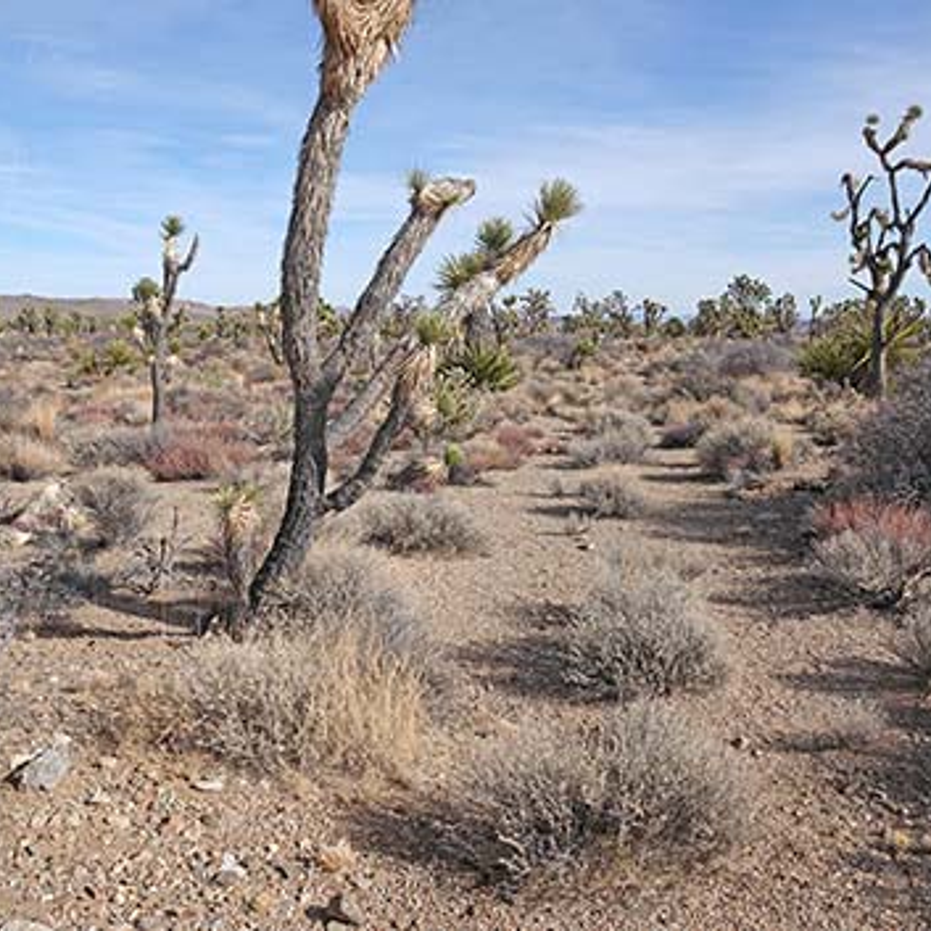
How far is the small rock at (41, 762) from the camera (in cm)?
459.0
